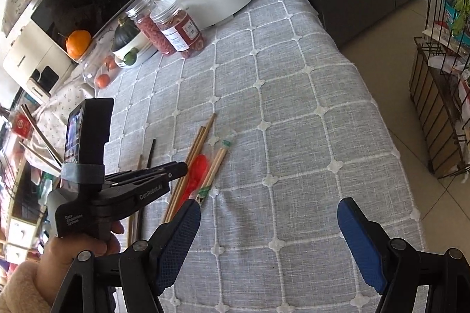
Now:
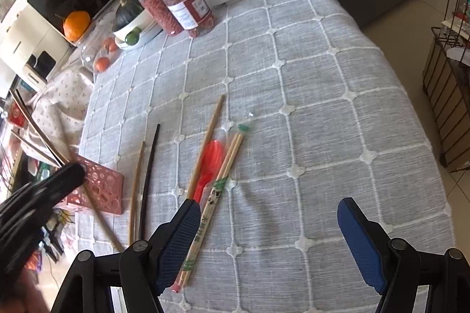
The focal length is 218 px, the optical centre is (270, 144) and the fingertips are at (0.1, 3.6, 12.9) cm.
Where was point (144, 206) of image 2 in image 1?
[141, 212]
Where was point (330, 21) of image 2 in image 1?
[307, 40]
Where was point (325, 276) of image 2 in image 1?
[295, 274]
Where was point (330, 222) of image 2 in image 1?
[300, 225]
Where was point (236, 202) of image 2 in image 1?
[219, 208]
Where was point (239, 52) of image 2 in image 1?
[225, 73]
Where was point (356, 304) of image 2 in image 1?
[325, 302]
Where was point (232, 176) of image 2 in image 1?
[215, 185]
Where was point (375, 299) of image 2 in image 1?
[345, 297]
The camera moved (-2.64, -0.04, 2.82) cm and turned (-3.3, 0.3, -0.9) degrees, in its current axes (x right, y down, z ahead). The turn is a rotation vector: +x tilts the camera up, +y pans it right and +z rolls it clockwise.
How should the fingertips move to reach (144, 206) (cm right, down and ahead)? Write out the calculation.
In image 1: (141, 212)
Lens distortion: too large to triangulate
Depth: about 24.5 cm
Right of the camera: about -16.7 cm
Down from the camera: about 8.3 cm
Offset = (right, down, depth) - fingertips = (-16.7, 8.3, 24.5) - (0.1, 3.6, 12.9) = (-16.8, 4.7, 11.6) cm
Between the fingers? no
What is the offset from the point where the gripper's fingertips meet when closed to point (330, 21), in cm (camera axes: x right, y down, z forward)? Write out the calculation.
In image 1: (307, 40)
Lens distortion: too large to triangulate
Depth: about 26.0 cm
Right of the camera: about 8.4 cm
Down from the camera: about -17.1 cm
Offset = (right, down, depth) - fingertips = (8.4, -17.1, 26.0) - (0.1, 3.6, 12.9) = (8.3, -20.7, 13.1) cm
Between the fingers? no
